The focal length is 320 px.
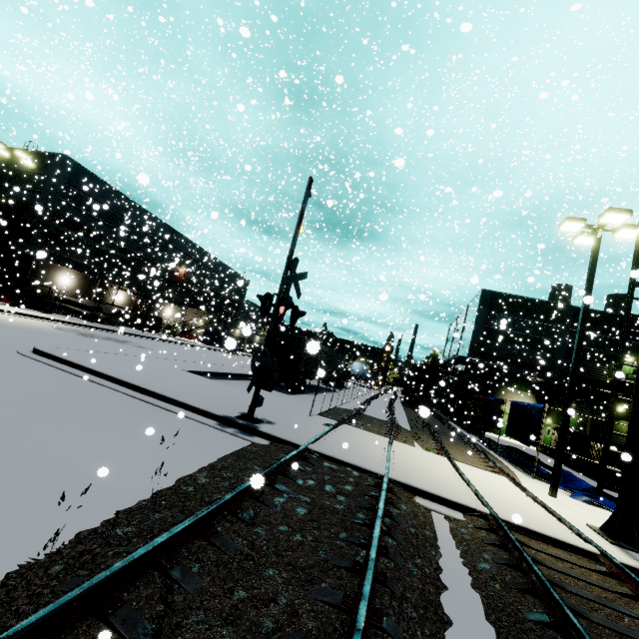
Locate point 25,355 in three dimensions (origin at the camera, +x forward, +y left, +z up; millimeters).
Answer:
(10727, 9872, -1223)

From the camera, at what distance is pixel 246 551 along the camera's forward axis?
384cm

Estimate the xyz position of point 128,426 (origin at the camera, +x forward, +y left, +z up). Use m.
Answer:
(7.01, 4.20, -2.36)

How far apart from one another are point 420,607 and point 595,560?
551 centimetres

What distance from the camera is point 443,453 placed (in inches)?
508

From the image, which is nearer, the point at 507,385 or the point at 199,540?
the point at 199,540

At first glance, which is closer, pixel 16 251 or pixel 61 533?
pixel 61 533

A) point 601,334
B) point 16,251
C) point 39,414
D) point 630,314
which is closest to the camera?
point 39,414

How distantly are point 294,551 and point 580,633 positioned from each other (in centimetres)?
345

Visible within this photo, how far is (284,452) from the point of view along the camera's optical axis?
774 centimetres

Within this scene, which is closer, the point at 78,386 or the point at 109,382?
the point at 78,386

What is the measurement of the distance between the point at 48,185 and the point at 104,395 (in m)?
33.7

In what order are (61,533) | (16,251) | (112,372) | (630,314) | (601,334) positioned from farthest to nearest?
(601,334)
(16,251)
(112,372)
(630,314)
(61,533)

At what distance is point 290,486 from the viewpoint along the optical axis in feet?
19.6

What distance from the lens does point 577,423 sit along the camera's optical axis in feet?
86.7

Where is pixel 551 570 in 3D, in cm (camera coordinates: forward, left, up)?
(561, -408, -441)

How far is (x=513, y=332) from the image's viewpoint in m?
34.6

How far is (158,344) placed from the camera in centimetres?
2866

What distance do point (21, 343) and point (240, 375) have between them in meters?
11.5

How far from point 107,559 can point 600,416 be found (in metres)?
31.3

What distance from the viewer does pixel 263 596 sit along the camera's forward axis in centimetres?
323

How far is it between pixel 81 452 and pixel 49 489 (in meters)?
1.29

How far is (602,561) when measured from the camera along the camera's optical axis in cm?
638
